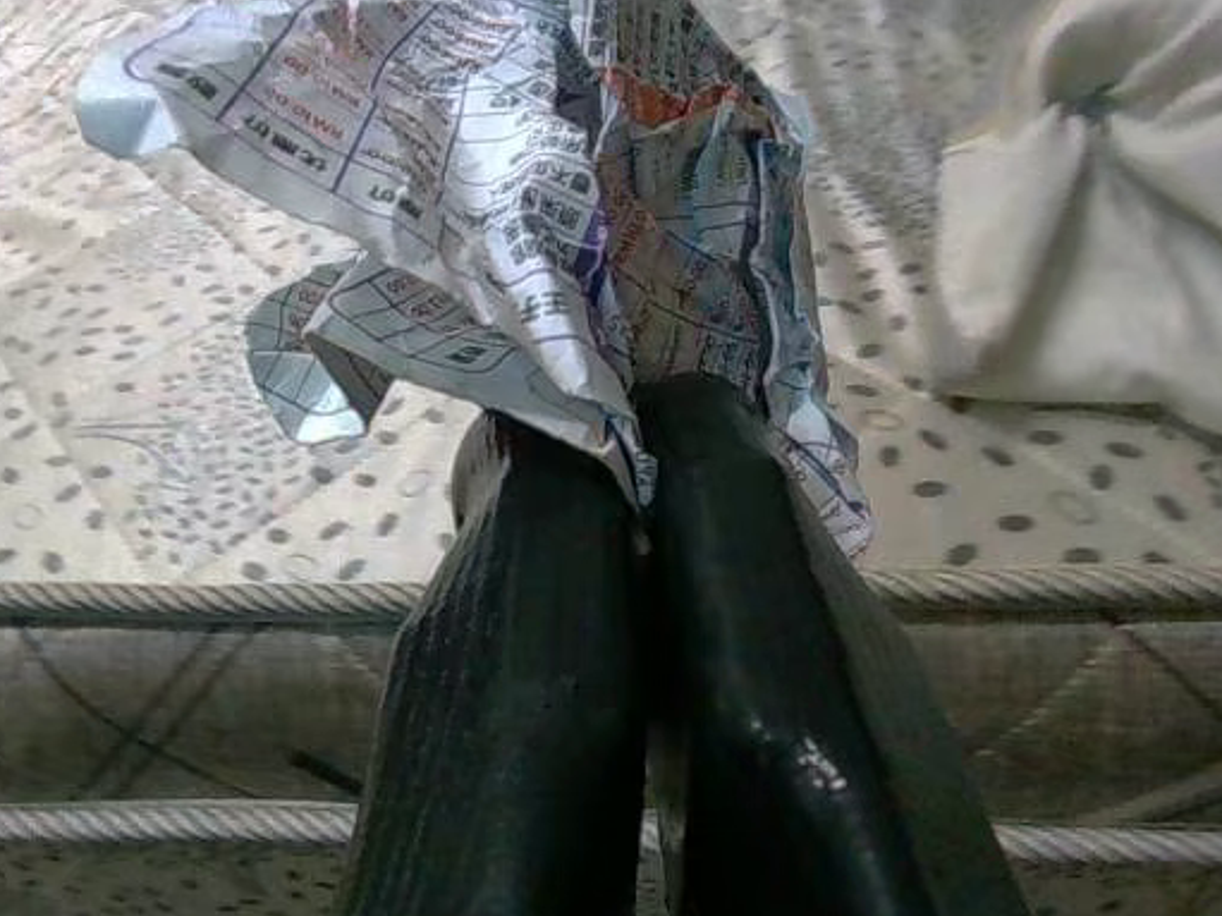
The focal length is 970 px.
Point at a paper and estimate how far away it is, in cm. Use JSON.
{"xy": [558, 171], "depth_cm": 9.5}
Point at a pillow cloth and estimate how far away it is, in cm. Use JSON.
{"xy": [1122, 214], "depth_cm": 26.7}
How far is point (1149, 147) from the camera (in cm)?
26.2
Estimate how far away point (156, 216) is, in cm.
43.1
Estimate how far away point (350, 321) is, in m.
0.088
